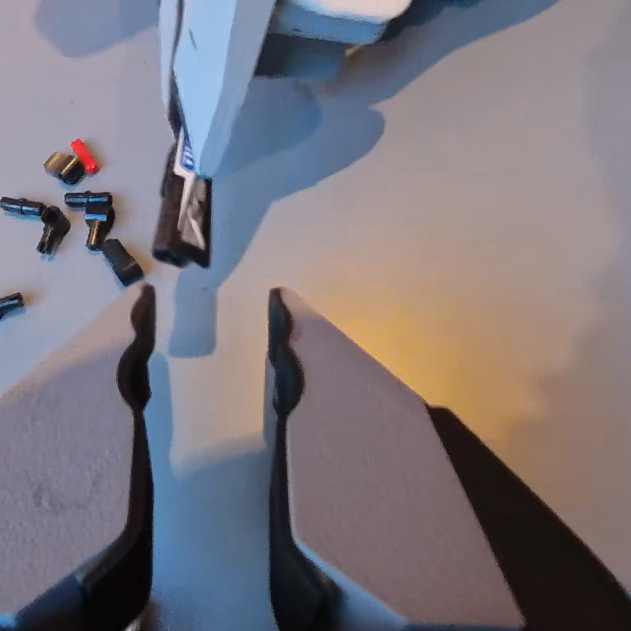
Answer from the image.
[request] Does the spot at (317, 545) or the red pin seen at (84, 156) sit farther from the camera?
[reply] the red pin seen at (84, 156)
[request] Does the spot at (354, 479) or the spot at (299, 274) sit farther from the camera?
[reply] the spot at (299, 274)
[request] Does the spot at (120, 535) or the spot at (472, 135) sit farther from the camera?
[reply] the spot at (472, 135)
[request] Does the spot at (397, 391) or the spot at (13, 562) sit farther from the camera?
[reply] the spot at (397, 391)
